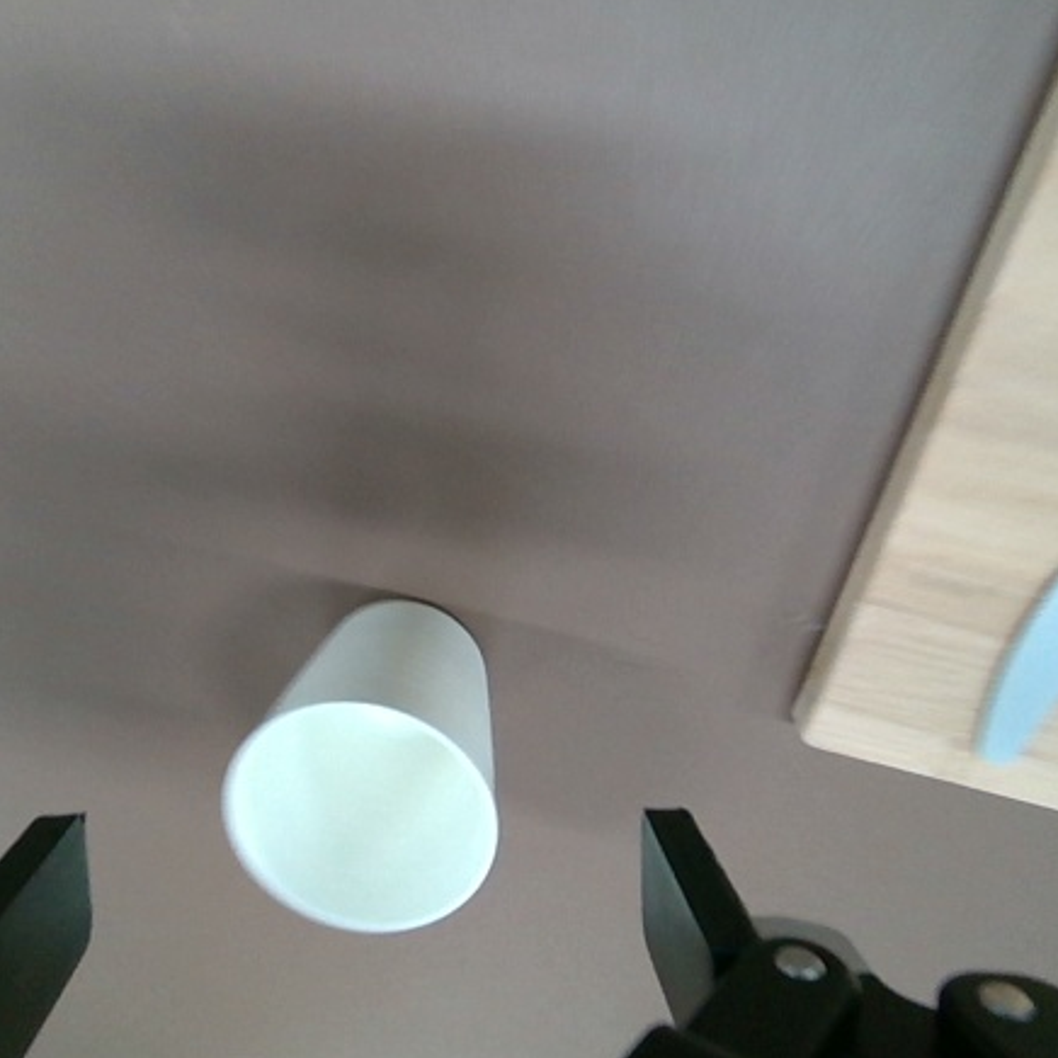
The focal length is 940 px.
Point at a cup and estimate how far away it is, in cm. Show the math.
Location: (362, 857)
Endpoints: (289, 907), (482, 661)
Apparent size = sqrt((482 - 289)**2 + (907 - 661)**2) = 313 px
Actual size ~ 9.2 cm
Distance from the camera = focal length * actual size / apparent size = 940 * 9.2 / 313 = 27.6 cm
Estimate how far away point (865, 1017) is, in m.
0.098
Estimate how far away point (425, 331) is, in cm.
28.3
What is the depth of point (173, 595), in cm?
32.8
